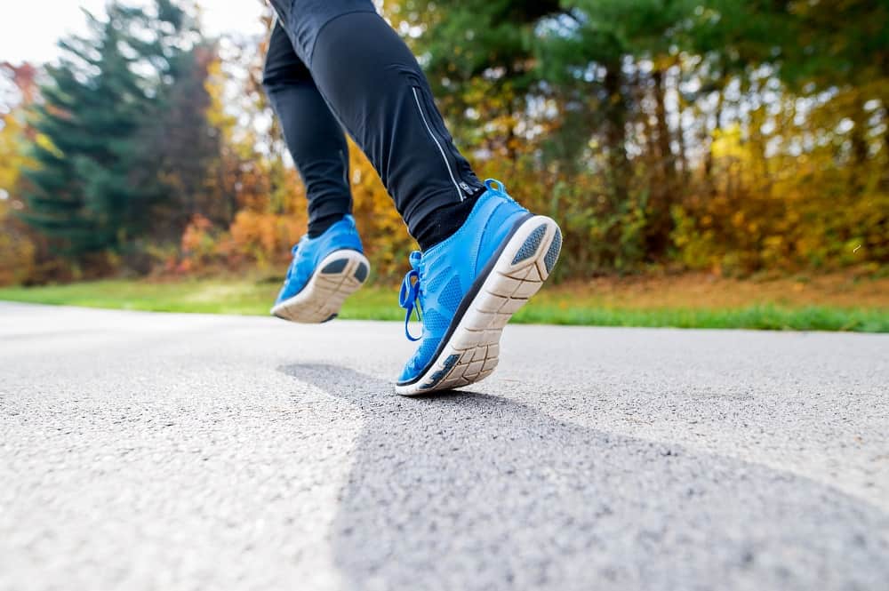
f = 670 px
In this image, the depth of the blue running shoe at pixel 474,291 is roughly 76.8 cm.
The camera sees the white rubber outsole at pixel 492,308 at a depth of 76.1 cm.
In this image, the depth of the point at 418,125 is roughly 80.2 cm.
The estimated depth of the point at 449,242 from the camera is 79.7 cm.
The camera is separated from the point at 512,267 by 74.0 cm.
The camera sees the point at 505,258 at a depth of 74.1 cm.
